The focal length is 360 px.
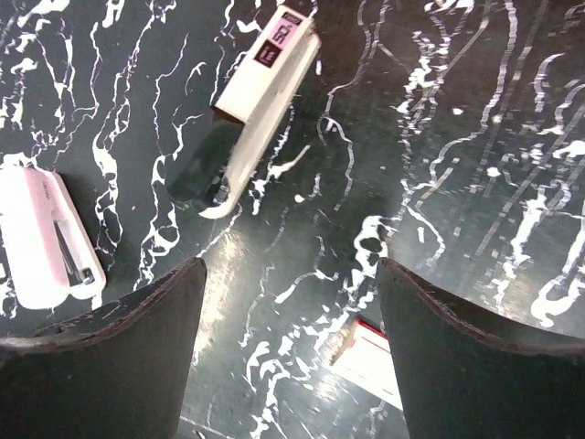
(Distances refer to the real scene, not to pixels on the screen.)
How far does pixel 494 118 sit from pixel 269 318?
0.706ft

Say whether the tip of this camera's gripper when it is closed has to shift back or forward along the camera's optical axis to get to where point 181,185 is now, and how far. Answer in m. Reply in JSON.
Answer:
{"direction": "forward", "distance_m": 0.069}

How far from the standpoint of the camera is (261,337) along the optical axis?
0.273 m

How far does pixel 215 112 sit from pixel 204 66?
7.7cm

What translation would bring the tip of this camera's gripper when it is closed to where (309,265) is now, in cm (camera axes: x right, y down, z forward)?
(1.2, 1.2, 11.7)

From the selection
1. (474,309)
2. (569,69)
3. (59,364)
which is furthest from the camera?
(569,69)

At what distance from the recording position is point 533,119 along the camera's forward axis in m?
0.242

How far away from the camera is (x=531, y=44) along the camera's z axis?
24.0 centimetres

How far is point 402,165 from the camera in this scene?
0.833 feet

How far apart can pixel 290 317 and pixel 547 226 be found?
192 millimetres

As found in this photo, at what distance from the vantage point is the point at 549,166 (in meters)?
0.242

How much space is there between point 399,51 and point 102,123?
23.2 cm

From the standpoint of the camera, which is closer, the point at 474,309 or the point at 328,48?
the point at 474,309

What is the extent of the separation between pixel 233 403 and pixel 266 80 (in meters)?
0.238

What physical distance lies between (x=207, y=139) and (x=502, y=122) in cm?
19.9

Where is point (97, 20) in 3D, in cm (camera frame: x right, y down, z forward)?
(-15.6, -15.9, 27.8)

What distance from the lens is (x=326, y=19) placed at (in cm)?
25.6

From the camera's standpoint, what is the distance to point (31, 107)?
0.289 metres

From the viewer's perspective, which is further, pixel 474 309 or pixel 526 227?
pixel 526 227

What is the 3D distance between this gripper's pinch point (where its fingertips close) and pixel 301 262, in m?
0.118

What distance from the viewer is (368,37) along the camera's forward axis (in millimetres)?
253

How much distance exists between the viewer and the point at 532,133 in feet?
0.794

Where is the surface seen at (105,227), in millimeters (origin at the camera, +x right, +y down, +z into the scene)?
(-153, 3, 285)

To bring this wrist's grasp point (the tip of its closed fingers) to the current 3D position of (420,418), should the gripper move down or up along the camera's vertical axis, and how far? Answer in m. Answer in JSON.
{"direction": "down", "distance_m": 0.036}

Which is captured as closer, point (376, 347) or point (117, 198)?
point (376, 347)

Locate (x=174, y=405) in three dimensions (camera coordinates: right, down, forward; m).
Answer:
(-0.038, 0.057, 0.111)

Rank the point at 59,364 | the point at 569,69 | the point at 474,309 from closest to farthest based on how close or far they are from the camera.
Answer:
the point at 59,364 < the point at 474,309 < the point at 569,69
